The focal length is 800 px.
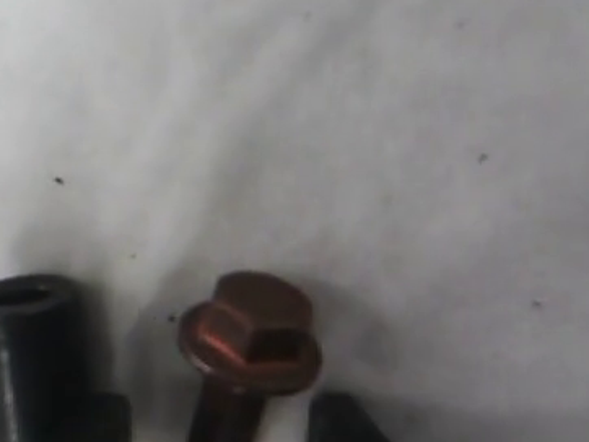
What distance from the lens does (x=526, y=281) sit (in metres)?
0.112

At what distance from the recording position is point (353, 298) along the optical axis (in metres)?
0.118

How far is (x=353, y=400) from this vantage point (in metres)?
0.116

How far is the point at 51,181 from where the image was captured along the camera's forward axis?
0.409 ft

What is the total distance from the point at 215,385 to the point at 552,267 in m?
0.050

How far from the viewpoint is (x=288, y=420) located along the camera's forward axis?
0.125 m

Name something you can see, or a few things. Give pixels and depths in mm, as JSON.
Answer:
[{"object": "bolt", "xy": [246, 337], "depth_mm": 108}]

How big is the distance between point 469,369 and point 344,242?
2.5cm

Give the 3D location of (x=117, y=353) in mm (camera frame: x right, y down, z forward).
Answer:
(-29, 22, 129)

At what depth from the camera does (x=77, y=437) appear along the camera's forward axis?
97 mm

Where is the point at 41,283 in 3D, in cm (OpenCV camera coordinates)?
(-4.1, 1.0, 12.6)

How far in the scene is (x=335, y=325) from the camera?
0.394 feet

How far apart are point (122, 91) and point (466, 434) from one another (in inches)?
2.81

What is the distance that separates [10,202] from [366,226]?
58 millimetres

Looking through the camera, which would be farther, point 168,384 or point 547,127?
point 168,384

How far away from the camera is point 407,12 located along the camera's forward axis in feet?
0.351
